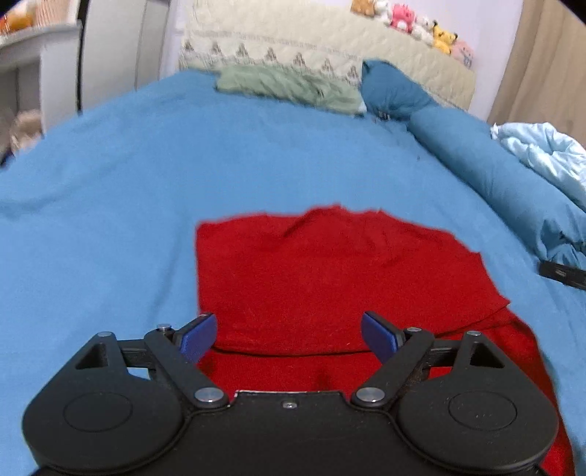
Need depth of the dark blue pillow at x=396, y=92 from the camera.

Approximately 1.130 m.

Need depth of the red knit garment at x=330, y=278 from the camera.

Approximately 0.279 m.

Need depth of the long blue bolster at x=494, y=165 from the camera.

Approximately 0.586 m.

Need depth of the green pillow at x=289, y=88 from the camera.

Approximately 0.953 m.

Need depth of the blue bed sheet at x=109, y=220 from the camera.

Approximately 0.262 m.

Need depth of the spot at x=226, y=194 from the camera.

Approximately 0.356 m.

